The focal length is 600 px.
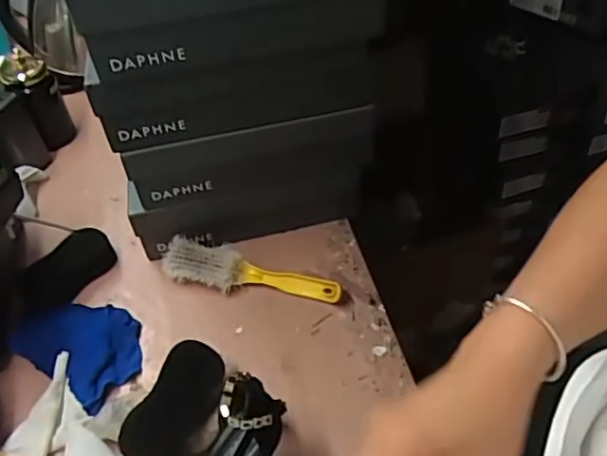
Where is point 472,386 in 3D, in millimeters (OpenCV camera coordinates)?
(90, 84, 322)

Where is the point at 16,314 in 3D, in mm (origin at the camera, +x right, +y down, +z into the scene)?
(-341, 102, 720)

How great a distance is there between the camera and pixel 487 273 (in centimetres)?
141.1

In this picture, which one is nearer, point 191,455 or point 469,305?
point 191,455

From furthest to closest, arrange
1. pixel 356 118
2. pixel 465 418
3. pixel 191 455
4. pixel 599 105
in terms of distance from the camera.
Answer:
pixel 599 105
pixel 356 118
pixel 191 455
pixel 465 418

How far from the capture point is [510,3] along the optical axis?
44.41 inches

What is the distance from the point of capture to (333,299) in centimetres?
73.0

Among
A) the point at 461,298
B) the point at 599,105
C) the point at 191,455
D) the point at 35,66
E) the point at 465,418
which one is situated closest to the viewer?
the point at 465,418

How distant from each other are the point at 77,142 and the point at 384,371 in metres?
0.625

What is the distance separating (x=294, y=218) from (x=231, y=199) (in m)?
0.098

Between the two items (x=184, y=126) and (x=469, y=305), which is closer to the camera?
(x=184, y=126)

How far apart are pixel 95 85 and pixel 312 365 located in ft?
1.240

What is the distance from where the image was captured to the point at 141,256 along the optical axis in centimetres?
80.3

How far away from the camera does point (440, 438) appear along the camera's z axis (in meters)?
0.313

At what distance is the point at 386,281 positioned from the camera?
1.371 metres

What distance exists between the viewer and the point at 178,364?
2.077ft

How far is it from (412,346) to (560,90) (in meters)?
0.673

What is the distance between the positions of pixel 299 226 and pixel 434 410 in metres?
0.513

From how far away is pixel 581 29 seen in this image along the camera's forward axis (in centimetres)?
103.4

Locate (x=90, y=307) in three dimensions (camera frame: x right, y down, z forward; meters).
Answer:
(-0.266, 0.098, 0.756)

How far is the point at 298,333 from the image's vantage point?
0.710 metres

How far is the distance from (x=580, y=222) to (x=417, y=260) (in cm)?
97.5
